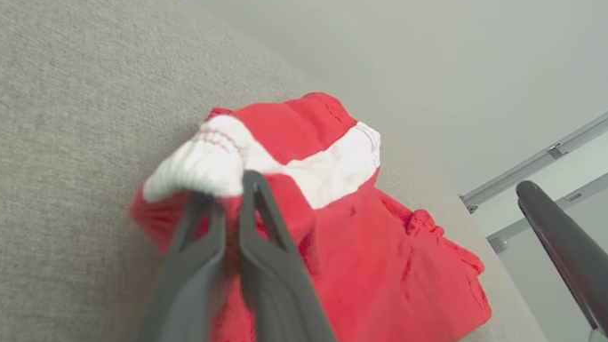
For this image, is the spot at (532, 138) less than 21 inches away from the camera?
a) Yes b) No
Answer:
b
Can you measure the spot at (116, 25) to the spot at (254, 64)?
a) 12.1 inches b) 5.7 inches
Answer:
b
Give the depth of the spot at (290, 67) relative to the camera.
a) 27.2 inches b) 17.4 inches c) 11.1 inches
Answer:
b
Camera-wise, the spot at (463, 127) or the spot at (162, 75), which is closer?
a) the spot at (463, 127) b) the spot at (162, 75)
Answer:
b
How far is the spot at (116, 25) from me, looking through this camera?
a) 18.5 inches b) 9.7 inches
Answer:
b
